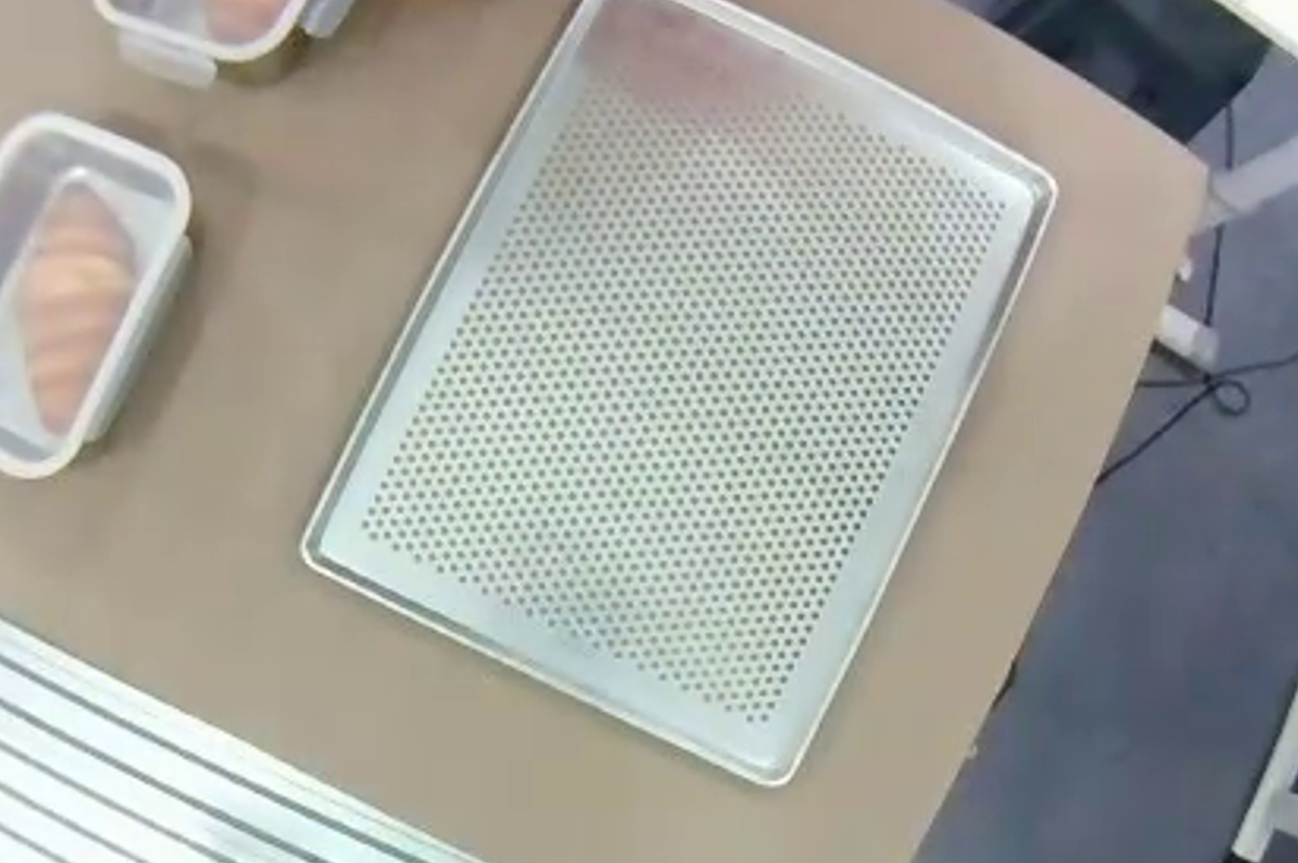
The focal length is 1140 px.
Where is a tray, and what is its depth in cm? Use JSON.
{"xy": [663, 414], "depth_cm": 63.7}
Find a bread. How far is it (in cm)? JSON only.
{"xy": [74, 291], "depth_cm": 59.0}
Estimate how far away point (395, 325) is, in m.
0.632
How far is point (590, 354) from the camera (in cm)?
63.4
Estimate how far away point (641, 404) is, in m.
0.636
